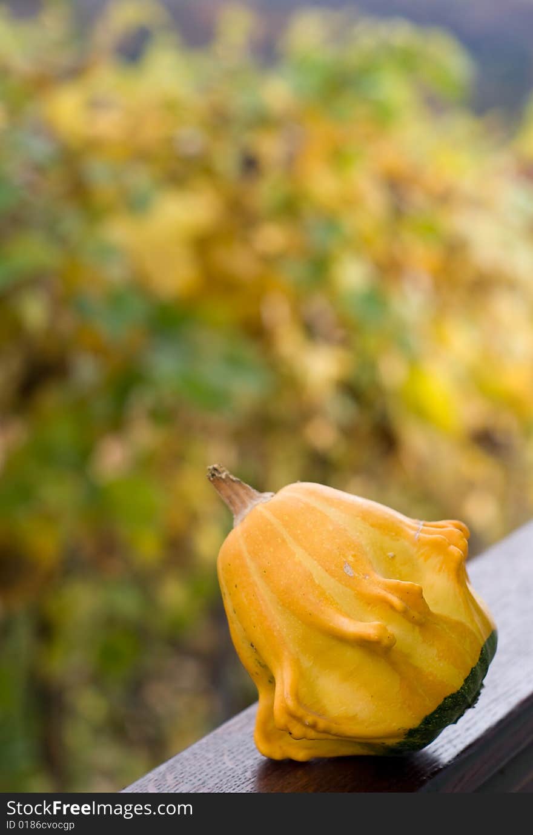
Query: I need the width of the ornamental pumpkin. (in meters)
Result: My estimate is 0.094 meters.
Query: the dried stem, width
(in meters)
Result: That'd be about 0.009 meters.
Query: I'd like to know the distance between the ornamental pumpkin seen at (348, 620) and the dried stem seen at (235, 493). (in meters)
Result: I get 0.068 meters.
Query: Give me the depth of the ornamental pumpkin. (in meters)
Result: Depth: 0.450 meters.
